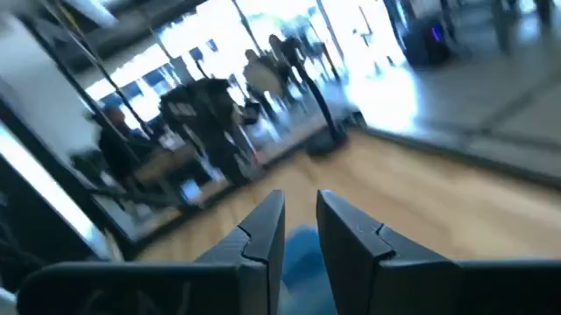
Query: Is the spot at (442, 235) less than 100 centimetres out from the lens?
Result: yes
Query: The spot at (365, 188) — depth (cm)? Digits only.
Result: 57.2
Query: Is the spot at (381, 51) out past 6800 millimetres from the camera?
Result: no
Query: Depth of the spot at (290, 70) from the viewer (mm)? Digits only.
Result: 658
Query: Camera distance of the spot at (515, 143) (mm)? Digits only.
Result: 1707
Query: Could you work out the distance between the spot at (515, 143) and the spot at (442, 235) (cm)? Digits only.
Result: 178.7
